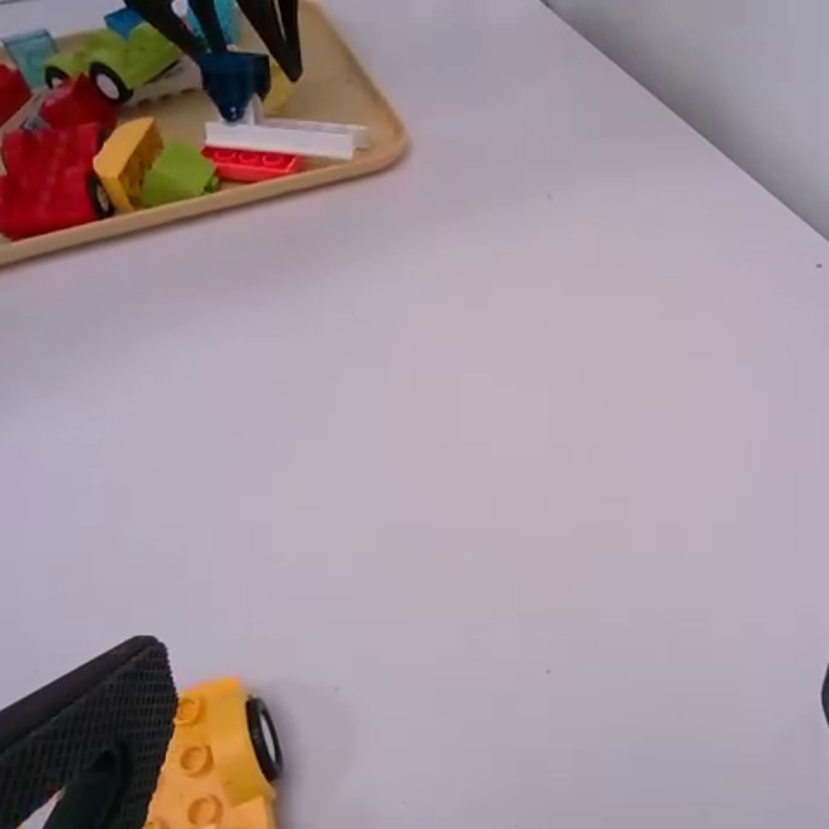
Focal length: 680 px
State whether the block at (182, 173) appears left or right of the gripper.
Left
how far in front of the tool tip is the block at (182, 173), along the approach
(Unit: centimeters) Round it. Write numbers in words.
Thirty-six centimetres
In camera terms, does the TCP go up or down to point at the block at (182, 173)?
Up
